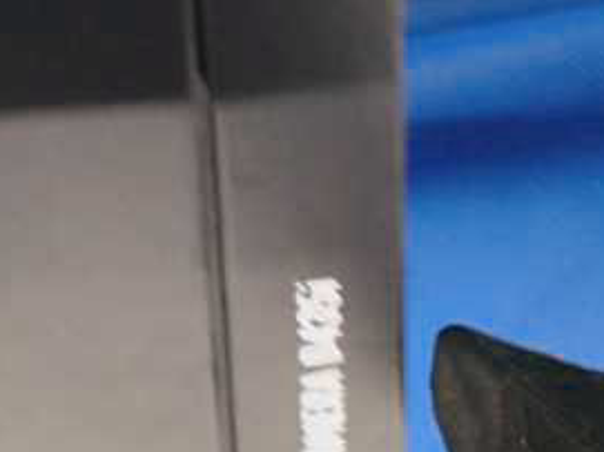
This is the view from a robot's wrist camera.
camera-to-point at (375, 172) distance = 156 mm
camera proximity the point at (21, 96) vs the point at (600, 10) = the point at (21, 96)
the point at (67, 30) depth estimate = 146 mm
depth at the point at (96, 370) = 159 mm
